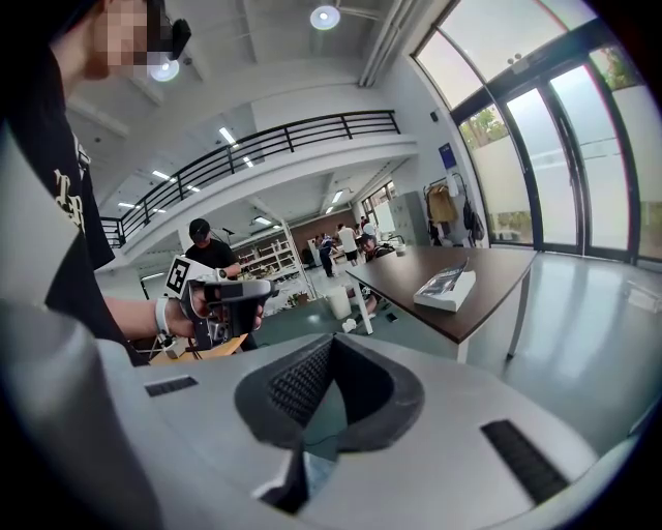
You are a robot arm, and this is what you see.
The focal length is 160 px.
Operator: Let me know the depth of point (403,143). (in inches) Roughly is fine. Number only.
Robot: 113
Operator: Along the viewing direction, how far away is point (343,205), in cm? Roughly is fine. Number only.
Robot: 595
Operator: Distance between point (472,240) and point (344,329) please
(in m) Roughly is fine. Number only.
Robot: 2.58
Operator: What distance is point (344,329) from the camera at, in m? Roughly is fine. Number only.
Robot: 1.82
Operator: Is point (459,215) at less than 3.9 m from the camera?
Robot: Yes
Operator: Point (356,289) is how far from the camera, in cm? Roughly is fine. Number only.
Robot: 150
